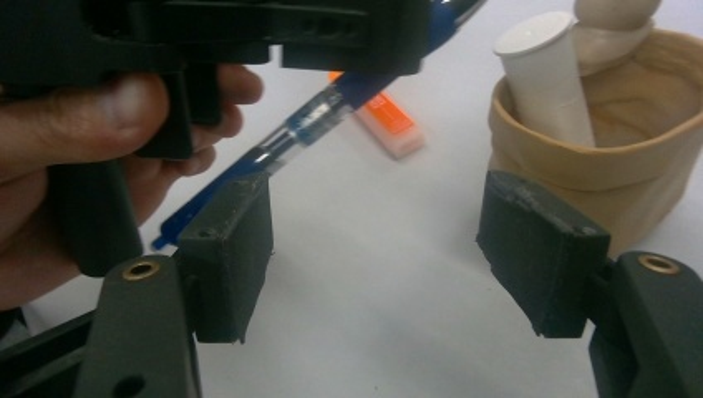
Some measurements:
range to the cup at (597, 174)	11.9 cm
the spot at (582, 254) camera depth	7.2 cm
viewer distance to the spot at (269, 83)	36.2 cm
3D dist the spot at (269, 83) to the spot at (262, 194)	29.9 cm
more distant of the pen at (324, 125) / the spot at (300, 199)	The spot at (300, 199)
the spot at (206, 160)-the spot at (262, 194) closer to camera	The spot at (262, 194)
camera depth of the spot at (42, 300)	24.5 cm
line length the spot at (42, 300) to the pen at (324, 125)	26.1 cm
